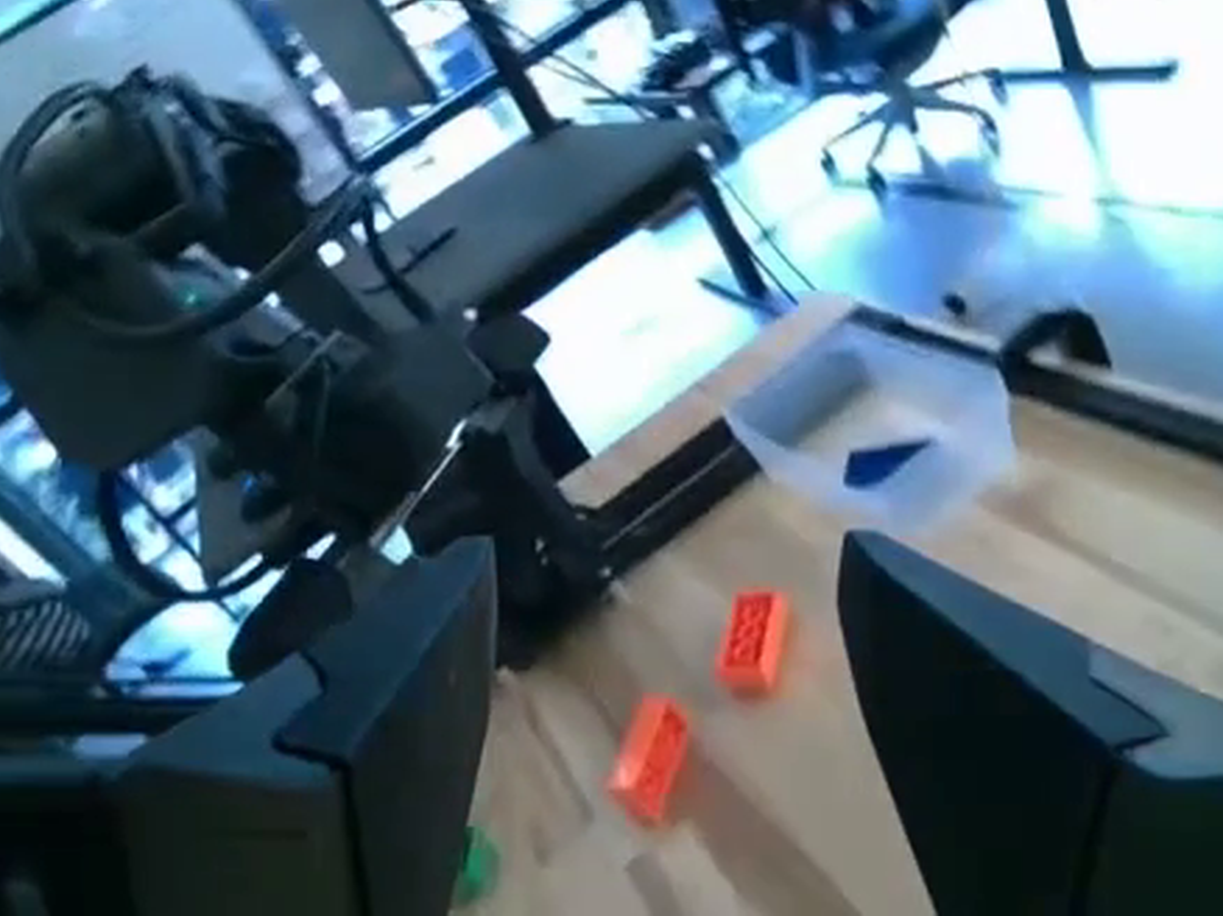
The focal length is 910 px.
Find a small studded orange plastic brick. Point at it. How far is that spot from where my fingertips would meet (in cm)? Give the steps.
Where the fingertips would meet: pixel (681, 570), depth ≈ 10.9 cm
Small studded orange plastic brick: pixel (651, 752), depth ≈ 53.4 cm
Ahead = object depth - fingertip depth = 53.4 - 10.9 = 42.5 cm
Right of the fingertips ≈ 2.4 cm
Down from the fingertips ≈ 18.0 cm
Straight-line distance = √(ahead² + right² + down²) = √(42.5² + 2.4² + 18.0²) = 46.2 cm
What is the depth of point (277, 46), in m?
3.188
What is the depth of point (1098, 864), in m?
0.060
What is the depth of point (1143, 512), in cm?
52.7
